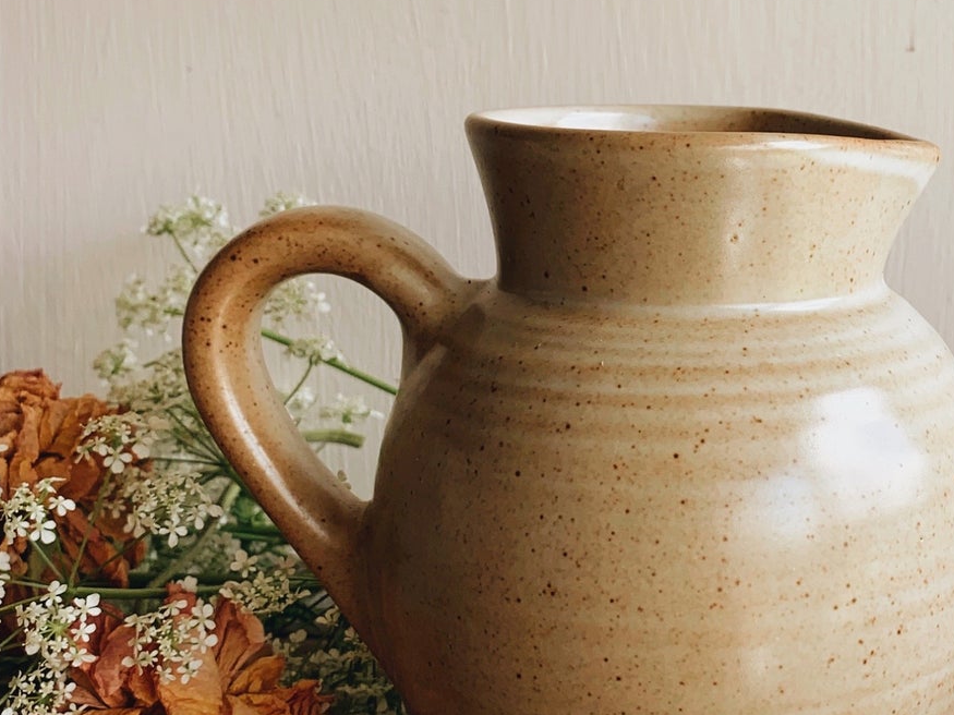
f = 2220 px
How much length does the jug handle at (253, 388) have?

87 millimeters

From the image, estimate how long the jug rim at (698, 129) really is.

104 millimeters

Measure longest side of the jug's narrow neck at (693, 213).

84 millimeters

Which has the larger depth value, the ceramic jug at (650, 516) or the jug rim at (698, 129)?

the jug rim

